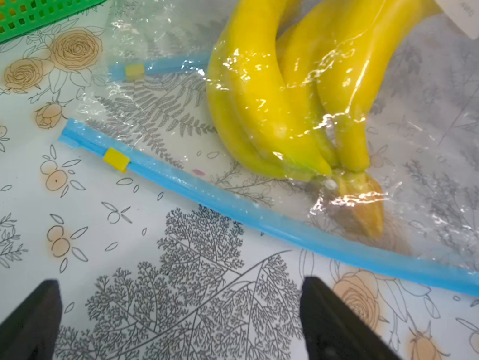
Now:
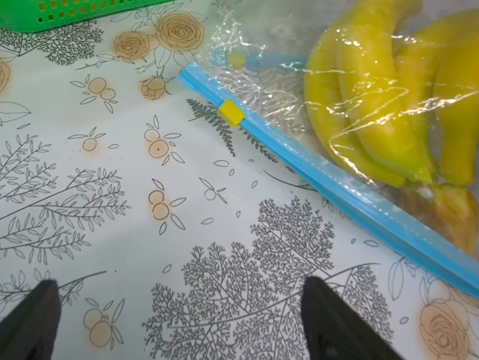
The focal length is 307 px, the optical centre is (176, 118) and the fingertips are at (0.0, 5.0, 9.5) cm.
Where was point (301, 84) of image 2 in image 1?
[204, 82]
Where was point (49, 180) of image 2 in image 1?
out of view
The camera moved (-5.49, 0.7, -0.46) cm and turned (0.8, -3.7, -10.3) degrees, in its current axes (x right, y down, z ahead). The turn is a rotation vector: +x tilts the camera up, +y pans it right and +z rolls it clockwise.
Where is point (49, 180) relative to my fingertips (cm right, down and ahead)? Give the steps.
Match in image 1: out of view, so can't triangulate
Depth ≈ 17.8 cm
Right of the camera ≈ -7.4 cm
Down from the camera ≈ 3.4 cm
From the fingertips = (right, down, depth) - fingertips = (-7.4, 3.4, 17.8) - (0.0, 5.0, 9.5) = (-7.4, -1.6, 8.3) cm
If I closed now, would that point be between the fingertips? no
